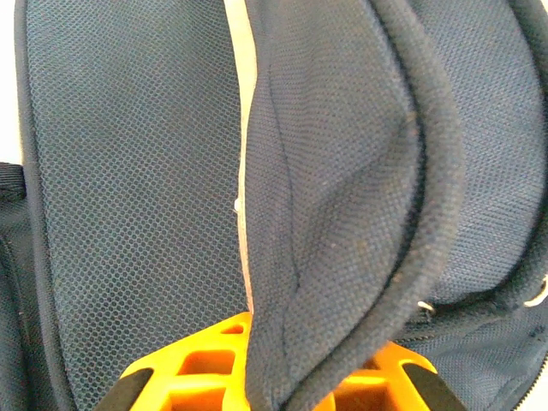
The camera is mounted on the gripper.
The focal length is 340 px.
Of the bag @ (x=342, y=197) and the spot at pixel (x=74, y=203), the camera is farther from the spot at pixel (x=74, y=203).
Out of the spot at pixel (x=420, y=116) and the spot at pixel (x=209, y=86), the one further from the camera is the spot at pixel (x=209, y=86).
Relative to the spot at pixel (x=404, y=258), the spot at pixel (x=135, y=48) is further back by 10 centimeters.
